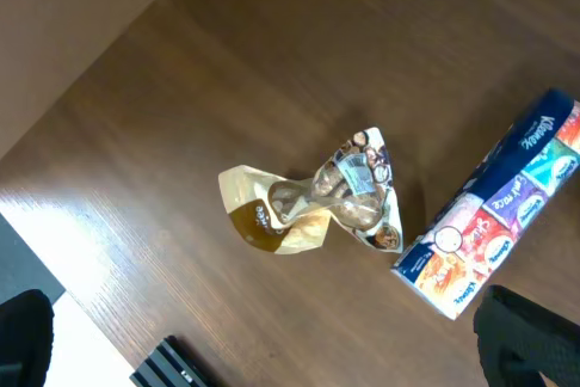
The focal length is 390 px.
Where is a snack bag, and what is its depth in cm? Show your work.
Pixel: (279, 209)
Edges: (236, 227), (393, 188)
Size in pixels = √((393 − 236)² + (227 − 188)²) = 162 px
Physical size ≈ 18.1 cm
Depth = focal length × physical size ÷ size in pixels = 390 × 18.1 ÷ 162 = 43.6 cm
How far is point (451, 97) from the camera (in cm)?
48.8
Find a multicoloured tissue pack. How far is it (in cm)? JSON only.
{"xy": [455, 256], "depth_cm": 39.3}
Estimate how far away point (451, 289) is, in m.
0.386
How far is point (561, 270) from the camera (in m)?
0.431
